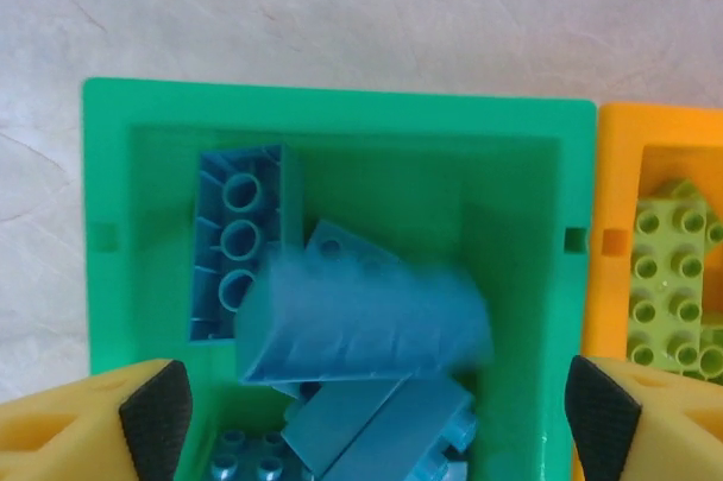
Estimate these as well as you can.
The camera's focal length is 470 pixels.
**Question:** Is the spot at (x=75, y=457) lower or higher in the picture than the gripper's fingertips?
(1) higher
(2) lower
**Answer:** (2) lower

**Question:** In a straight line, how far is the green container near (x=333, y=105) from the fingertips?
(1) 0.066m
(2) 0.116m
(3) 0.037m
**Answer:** (1) 0.066m

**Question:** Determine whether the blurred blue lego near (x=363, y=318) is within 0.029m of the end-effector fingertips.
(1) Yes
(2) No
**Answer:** (2) No

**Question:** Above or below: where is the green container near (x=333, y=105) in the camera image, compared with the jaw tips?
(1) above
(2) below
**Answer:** (1) above

